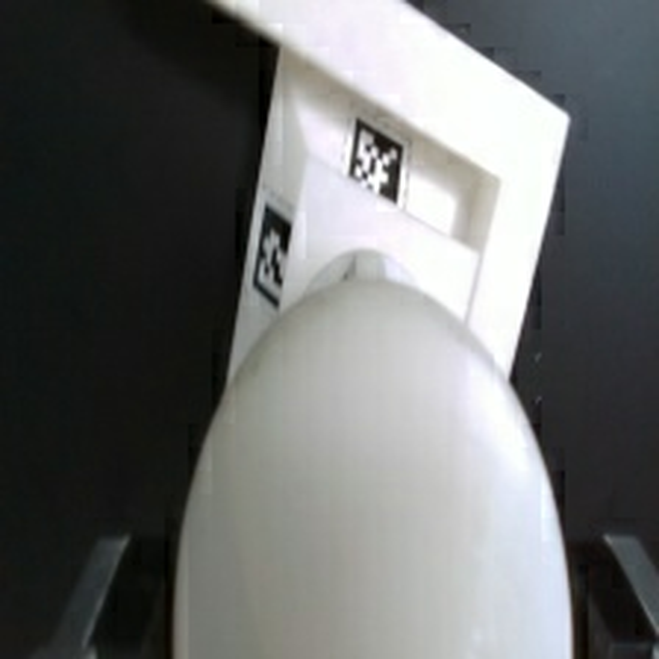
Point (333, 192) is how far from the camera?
14.0cm.

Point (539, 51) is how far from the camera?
19.6cm.

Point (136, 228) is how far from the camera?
19.6cm.

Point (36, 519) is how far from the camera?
21.2cm.

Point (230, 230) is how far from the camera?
19.8cm.

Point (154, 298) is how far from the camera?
20.0cm.

